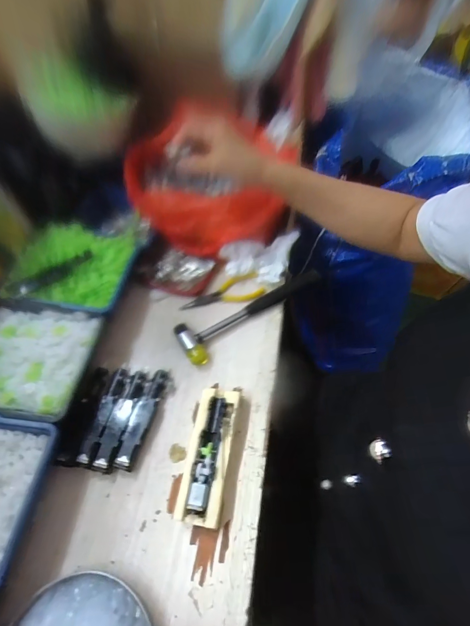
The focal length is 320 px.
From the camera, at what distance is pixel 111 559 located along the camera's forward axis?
0.322 metres

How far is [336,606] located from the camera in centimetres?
34.8

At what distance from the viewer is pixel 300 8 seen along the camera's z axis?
0.402 m

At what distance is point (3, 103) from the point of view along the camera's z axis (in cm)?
47.9

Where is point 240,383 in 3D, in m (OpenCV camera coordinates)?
(0.007, 0.093, 0.422)

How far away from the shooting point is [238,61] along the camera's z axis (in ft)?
1.534

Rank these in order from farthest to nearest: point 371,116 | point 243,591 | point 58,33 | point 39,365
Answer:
point 371,116 → point 58,33 → point 39,365 → point 243,591

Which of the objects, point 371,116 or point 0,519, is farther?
point 371,116

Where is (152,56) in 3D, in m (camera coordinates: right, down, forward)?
(-0.157, -0.493, 0.616)

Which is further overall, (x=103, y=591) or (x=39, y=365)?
(x=39, y=365)

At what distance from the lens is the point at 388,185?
1.680ft

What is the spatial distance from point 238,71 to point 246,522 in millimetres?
614

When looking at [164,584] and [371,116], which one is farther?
[371,116]

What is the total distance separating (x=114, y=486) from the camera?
1.188ft

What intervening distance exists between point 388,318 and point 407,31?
725mm

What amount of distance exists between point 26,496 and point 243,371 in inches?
10.54

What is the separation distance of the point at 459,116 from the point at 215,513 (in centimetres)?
73.3

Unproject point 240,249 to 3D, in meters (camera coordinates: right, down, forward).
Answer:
(0.009, -0.101, 0.514)

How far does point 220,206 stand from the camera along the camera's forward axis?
469mm

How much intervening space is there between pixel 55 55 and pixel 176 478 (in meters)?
0.745

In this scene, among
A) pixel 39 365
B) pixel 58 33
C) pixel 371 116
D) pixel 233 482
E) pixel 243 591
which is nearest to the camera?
pixel 243 591

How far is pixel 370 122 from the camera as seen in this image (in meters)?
0.703

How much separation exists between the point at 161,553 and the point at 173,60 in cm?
76.1
